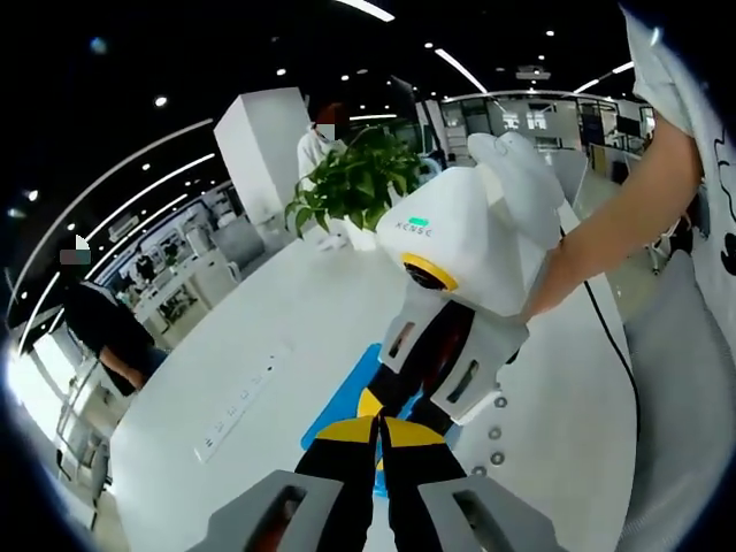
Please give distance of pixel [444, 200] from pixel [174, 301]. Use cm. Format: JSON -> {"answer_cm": 394.0}
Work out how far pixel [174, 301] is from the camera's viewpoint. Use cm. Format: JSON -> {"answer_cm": 260.5}
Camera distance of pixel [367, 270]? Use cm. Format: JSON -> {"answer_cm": 60.8}
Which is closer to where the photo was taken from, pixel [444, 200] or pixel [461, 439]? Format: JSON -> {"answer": "pixel [444, 200]"}
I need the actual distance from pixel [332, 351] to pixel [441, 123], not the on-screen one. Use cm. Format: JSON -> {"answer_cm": 538.7}
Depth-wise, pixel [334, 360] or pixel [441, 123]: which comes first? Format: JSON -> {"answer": "pixel [334, 360]"}
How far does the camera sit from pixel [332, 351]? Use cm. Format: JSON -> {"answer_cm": 41.8}
